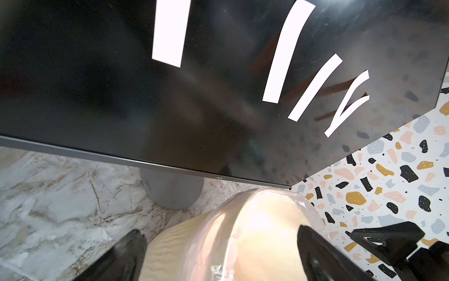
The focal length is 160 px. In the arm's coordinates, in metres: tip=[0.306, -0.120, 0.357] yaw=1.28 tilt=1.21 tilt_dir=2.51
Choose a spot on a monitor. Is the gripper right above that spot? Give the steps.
Monitor: pixel (97, 97)
Where the gripper would land: (106, 255)
Gap right in the image ≈ -0.094 m
Gap up in the image ≈ 0.101 m
Image right, in the arm's axes = (cos(yaw), sin(yaw)) = (cos(1.28), sin(1.28)) = (0.287, 0.958)
Image up, in the arm's axes = (-sin(yaw), cos(yaw)) = (-0.958, 0.287)
Move = gap right × image right + gap up × image up = -0.094 × (0.287, 0.958) + 0.101 × (-0.958, 0.287) = (-0.124, -0.061) m
Goal = tip + move = (0.306, -0.120) + (-0.124, -0.061) = (0.182, -0.181) m
Distance to move = √((-0.124)² + (-0.061)²) = 0.138 m
Lined up (within 0.02 m)? 0.138 ≥ 0.02, so no
